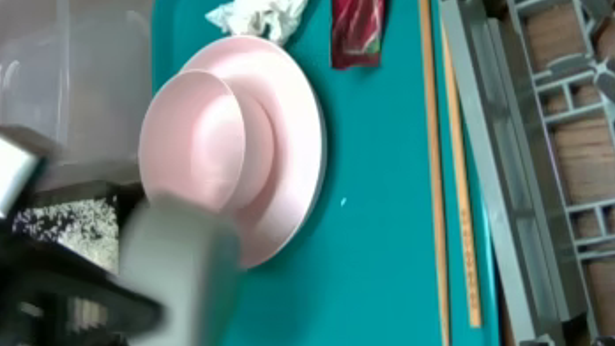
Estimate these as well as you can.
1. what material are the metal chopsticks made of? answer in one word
wood
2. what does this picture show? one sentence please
a close view from above of a teal tray holding a pink bowl on a pink plate, a pair of wooden chopsticks, a crumpled white tissue and a red packet, with a gray plastic crate alongside.
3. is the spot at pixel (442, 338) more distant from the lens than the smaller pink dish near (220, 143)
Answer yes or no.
no
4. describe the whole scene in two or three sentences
a teal tray fills the middle of the view, with a pink bowl sitting on a pink plate, a crumpled white tissue, a dark red packet and two wooden chopsticks. a gray plastic crate with a grid bottom is on the right, and a clear plastic container is at the upper left. blurry black and gray parts, probably the gripper, cover the lower left, near a dark container with small white bits in it.
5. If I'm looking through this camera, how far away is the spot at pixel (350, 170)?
I'd estimate 41.4 cm.
